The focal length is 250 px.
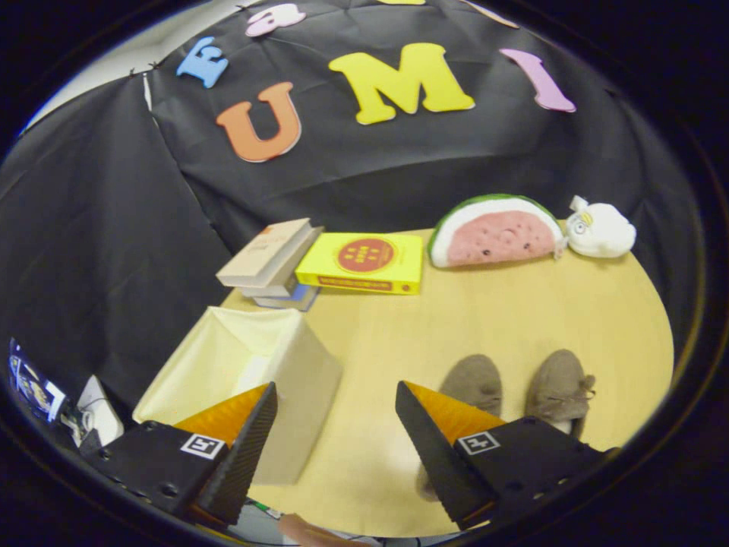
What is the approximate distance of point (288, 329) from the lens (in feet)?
0.874

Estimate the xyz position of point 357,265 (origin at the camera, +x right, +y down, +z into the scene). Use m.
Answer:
(-0.015, -0.019, 0.519)

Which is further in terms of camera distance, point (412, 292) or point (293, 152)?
point (293, 152)

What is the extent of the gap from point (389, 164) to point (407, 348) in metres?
0.604

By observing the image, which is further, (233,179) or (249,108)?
(233,179)

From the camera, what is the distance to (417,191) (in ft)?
2.361

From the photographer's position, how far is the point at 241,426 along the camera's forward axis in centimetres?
7.7

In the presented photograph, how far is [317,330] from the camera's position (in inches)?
18.59

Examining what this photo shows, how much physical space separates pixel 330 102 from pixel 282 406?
0.858 metres

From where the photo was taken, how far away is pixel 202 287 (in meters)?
0.940

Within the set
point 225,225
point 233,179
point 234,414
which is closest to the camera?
point 234,414

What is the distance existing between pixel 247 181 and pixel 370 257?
25.63 inches

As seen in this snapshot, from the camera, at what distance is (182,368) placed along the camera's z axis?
273 millimetres

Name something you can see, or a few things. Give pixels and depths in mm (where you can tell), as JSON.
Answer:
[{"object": "cream storage box", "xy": [274, 356], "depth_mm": 237}, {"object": "small white plush", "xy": [601, 228]}, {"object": "yellow book", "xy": [365, 262], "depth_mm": 523}, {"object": "wooden table", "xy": [456, 318], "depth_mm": 408}, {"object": "watermelon-slice plush", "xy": [495, 231], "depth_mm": 432}]

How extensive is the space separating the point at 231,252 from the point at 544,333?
4.073 feet

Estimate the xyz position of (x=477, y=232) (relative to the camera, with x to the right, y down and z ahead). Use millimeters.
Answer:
(226, -94, 446)

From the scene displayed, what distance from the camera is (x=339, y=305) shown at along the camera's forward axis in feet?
1.707

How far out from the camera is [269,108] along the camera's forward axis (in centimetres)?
60.4
